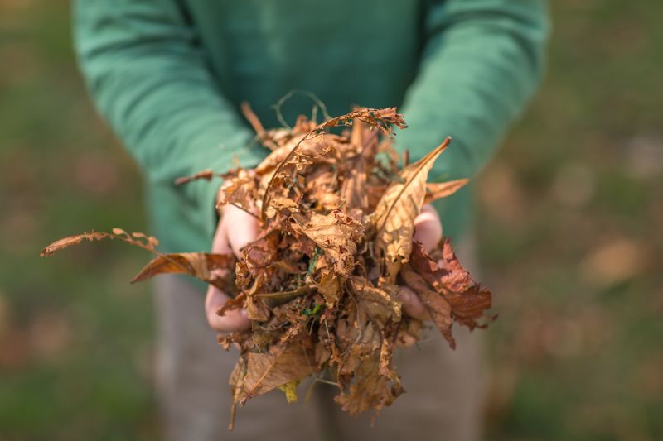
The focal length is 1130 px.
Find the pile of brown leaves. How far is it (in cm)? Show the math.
Location: (327, 259)
Endpoints: (294, 398), (344, 117)
Span in the image = sqrt((344 - 294)**2 + (398 - 117)**2) = 285 px
Physical span ~ 19.6 cm
Depth = focal length * physical span / span in the image = 1130 * 19.6 / 285 = 77.7 cm
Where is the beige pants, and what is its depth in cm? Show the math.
Location: (315, 419)
Endpoints: (158, 372), (481, 400)
Span in the image = sqrt((481 - 158)**2 + (400 - 372)**2) = 324 px
Physical span ~ 31.2 cm
Depth = focal length * physical span / span in the image = 1130 * 31.2 / 324 = 108.8 cm
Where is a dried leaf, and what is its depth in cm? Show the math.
Location: (403, 213)
Endpoints: (386, 279), (447, 138)
Span in the image = sqrt((447 - 386)**2 + (279 - 138)**2) = 154 px
Physical span ~ 10.6 cm
Depth = focal length * physical span / span in the image = 1130 * 10.6 / 154 = 77.8 cm
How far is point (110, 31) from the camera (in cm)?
97.8
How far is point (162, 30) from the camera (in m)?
0.970
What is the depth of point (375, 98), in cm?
104.6
